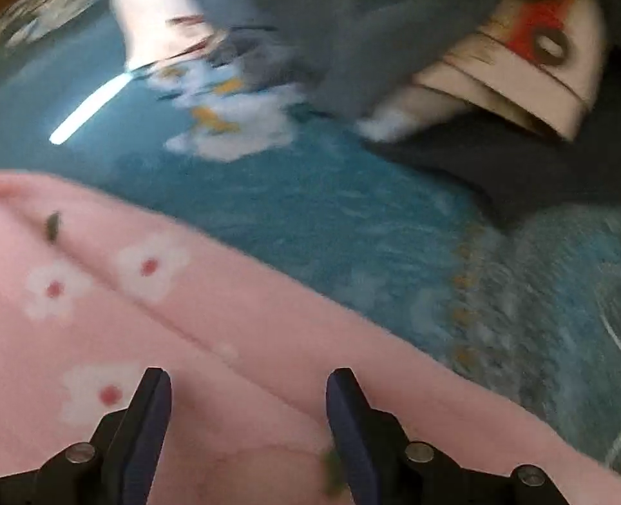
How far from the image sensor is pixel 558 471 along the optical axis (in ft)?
0.348

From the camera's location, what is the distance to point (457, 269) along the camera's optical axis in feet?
0.544

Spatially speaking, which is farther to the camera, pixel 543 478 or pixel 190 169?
pixel 190 169

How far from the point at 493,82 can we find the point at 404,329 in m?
0.121

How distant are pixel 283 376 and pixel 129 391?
0.177 ft

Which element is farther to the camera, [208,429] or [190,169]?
[190,169]

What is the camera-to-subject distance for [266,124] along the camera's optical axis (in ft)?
0.752

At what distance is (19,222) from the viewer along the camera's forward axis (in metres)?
0.154

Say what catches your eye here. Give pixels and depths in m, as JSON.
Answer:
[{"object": "pink floral garment", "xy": [248, 349], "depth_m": 0.132}]

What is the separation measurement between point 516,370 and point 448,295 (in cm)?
4.3

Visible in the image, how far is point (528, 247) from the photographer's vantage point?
170 mm

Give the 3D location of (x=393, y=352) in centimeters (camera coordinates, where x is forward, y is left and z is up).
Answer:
(13.4, -3.0, -3.4)

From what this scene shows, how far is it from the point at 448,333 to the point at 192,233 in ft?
0.370

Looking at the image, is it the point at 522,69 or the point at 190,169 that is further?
the point at 190,169

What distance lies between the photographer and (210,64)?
0.912ft

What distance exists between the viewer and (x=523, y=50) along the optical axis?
5.97 inches

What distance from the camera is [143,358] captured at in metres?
0.127

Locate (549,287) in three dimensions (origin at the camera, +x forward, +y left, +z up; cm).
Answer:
(15.8, -11.1, -1.4)
